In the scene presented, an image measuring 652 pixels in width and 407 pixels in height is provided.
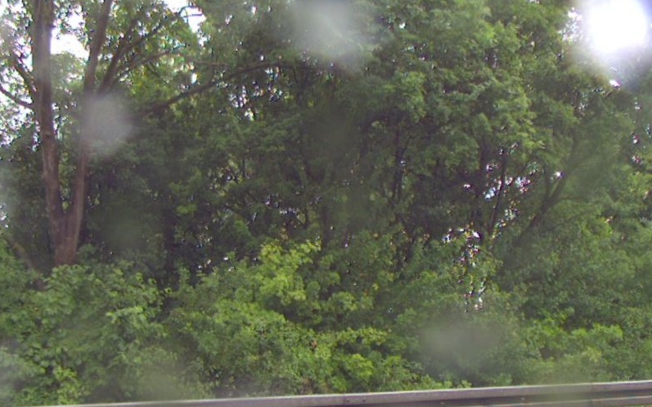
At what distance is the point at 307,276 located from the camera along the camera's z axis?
1202 cm

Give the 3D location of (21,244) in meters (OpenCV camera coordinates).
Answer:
(-5.02, 0.60, 13.08)

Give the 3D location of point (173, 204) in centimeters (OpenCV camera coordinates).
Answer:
(-240, 0, 1290)

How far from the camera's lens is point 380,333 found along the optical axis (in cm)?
1247

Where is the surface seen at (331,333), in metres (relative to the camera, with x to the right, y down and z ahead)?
(0.07, 1.84, 12.30)

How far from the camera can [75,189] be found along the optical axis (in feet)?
41.1

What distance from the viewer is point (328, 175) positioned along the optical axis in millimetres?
14375

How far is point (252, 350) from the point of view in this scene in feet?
36.2

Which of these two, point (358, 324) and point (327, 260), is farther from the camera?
point (327, 260)

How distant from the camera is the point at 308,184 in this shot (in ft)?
43.8

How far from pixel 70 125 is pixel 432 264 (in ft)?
21.2

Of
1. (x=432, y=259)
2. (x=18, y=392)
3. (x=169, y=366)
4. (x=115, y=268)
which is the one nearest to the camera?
(x=18, y=392)

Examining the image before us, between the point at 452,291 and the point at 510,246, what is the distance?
303 centimetres

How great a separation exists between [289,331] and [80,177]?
413cm

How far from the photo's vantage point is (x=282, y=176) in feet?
43.5

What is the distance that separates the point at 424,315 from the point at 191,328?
4.83 metres

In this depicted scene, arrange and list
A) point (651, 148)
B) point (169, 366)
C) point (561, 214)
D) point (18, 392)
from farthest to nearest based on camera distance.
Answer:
point (651, 148), point (561, 214), point (169, 366), point (18, 392)

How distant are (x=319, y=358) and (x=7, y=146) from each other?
19.6 feet

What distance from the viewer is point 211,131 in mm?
13002

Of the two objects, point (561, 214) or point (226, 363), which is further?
point (561, 214)

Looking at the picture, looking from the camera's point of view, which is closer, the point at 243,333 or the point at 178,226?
the point at 243,333

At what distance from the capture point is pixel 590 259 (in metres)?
17.2

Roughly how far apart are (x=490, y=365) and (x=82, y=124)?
7.56m
